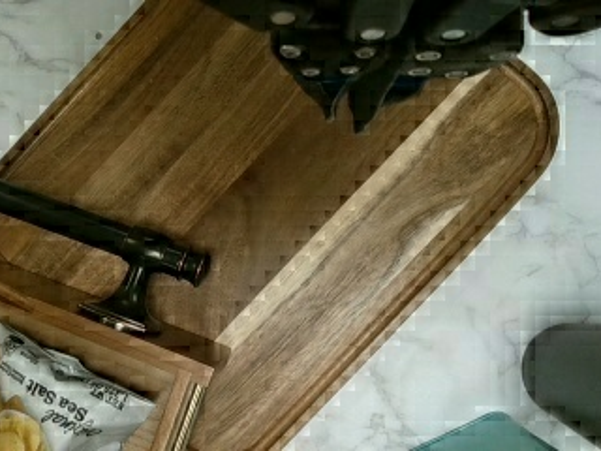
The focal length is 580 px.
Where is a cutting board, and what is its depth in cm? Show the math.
Position in the image: (393, 254)
Opposite edges: (123, 31), (414, 309)
Span in pixels = √((414 - 123)² + (309 - 31)²) = 402 px
True span ≈ 31.1 cm
Depth = focal length × true span / span in pixels = 580 × 31.1 / 402 = 44.9 cm
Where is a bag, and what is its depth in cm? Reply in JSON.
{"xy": [62, 399], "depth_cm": 38.0}
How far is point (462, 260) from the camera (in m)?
0.420
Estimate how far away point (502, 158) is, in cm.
41.9
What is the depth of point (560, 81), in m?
0.422
